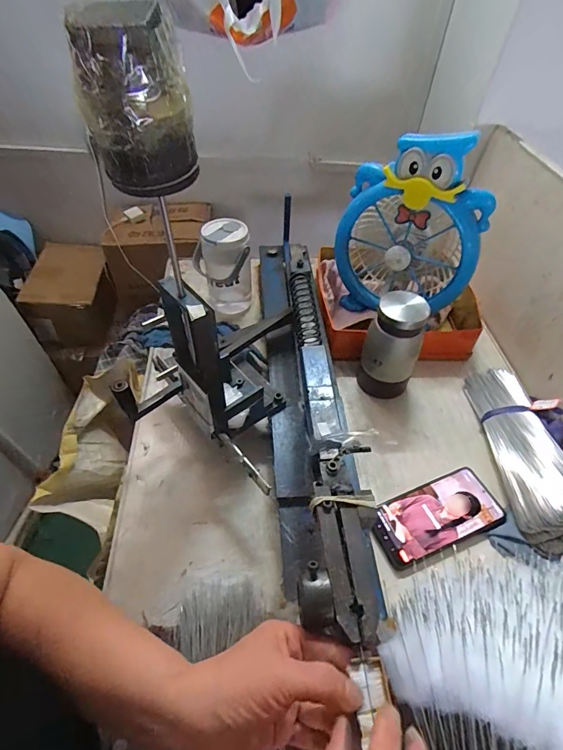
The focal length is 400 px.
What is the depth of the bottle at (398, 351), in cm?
57.5
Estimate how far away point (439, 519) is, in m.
0.482
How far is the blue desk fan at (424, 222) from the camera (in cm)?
65.1
